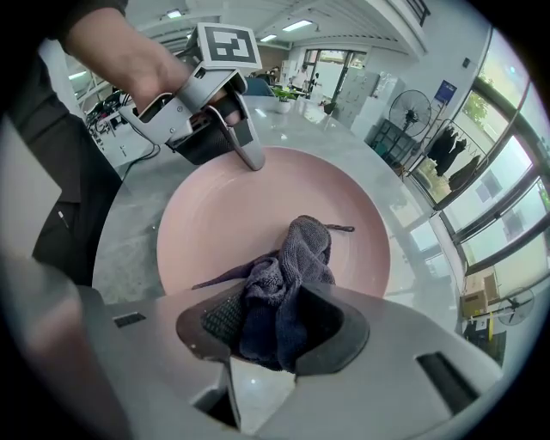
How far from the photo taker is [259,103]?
474 millimetres

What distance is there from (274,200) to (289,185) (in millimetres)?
37

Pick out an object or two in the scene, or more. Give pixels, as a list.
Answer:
- cloth (288,270)
- plate (231,215)

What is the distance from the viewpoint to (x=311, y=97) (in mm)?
3761

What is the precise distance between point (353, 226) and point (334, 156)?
0.646ft

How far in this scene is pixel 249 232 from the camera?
14.4 cm

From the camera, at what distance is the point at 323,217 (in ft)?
0.559

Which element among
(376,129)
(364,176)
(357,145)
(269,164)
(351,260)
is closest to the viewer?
(351,260)

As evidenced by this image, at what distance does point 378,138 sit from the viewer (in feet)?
7.109

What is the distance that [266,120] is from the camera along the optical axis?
34.6 centimetres

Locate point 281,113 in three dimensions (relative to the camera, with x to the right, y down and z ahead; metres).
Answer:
(0.027, -0.374, 0.395)

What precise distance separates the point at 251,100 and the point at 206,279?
75.2cm

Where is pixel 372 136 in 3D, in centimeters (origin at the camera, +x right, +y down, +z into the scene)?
(216.7, -176.6, 217.1)

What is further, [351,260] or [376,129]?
[376,129]

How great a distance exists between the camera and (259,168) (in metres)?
0.188

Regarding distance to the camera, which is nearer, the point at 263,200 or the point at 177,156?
the point at 263,200

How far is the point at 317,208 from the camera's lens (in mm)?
176

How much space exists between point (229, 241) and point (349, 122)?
3787mm
